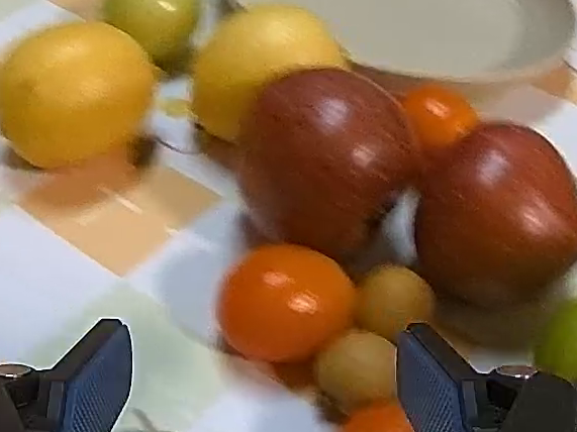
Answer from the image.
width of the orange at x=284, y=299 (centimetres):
4.2
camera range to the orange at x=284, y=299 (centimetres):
22.4
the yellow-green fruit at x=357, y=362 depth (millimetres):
215
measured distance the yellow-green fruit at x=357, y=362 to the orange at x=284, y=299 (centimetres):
2.9
